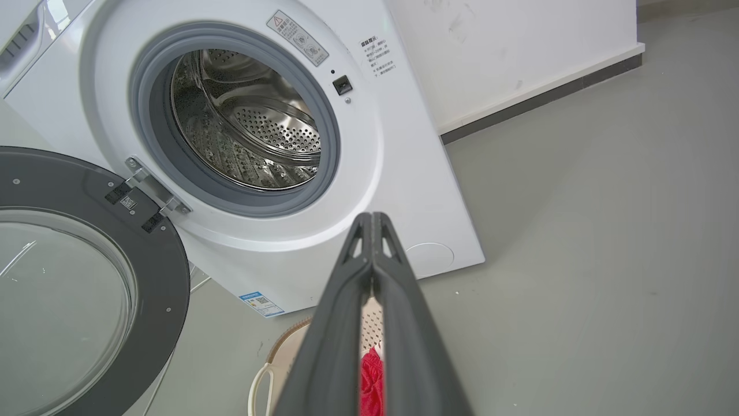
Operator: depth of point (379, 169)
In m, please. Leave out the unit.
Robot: 0.478
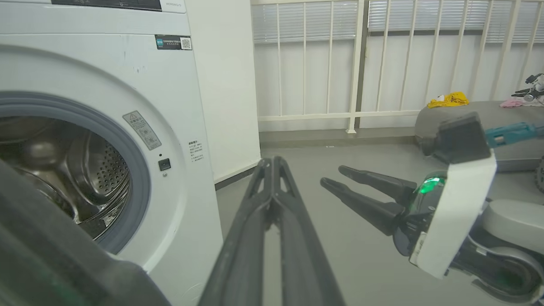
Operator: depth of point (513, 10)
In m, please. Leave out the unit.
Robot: 1.348
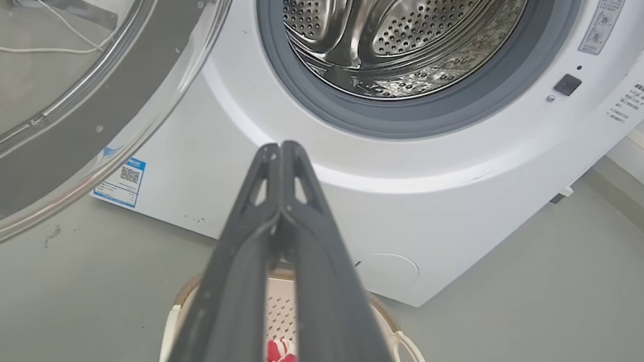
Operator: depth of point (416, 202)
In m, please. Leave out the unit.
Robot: 0.572
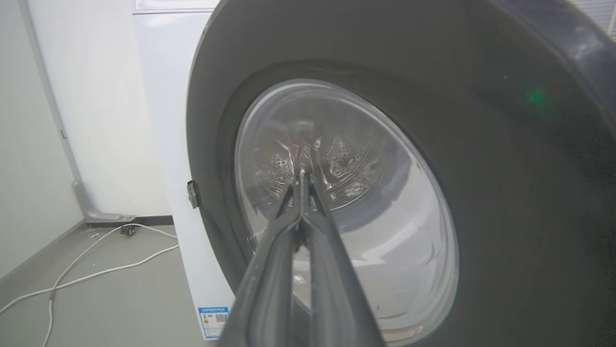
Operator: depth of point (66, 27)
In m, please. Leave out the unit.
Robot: 0.798
